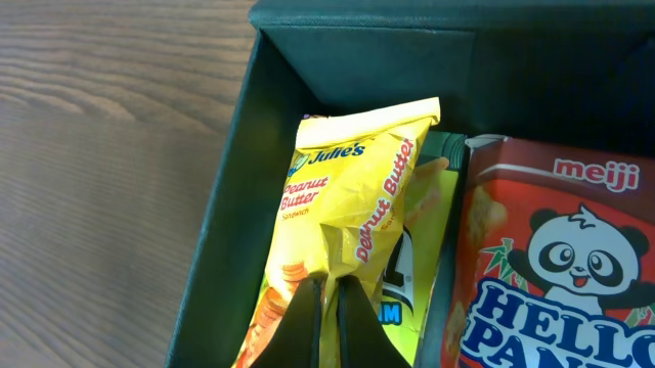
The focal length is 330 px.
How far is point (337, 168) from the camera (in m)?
0.113
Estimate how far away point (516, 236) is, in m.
0.112
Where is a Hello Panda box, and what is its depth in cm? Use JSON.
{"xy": [554, 305], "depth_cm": 10.5}
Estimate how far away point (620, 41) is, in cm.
8.9
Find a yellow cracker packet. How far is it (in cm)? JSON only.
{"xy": [338, 231], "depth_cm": 9.6}
